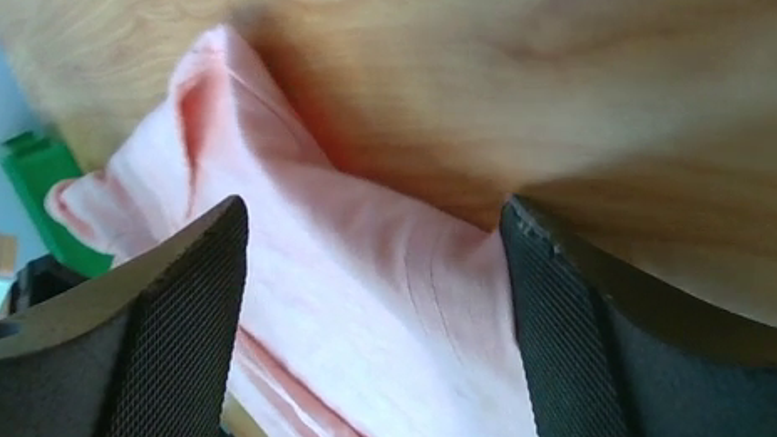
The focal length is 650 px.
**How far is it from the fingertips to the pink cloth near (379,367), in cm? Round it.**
about 14 cm

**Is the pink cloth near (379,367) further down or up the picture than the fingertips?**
down

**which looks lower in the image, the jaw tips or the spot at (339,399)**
the spot at (339,399)

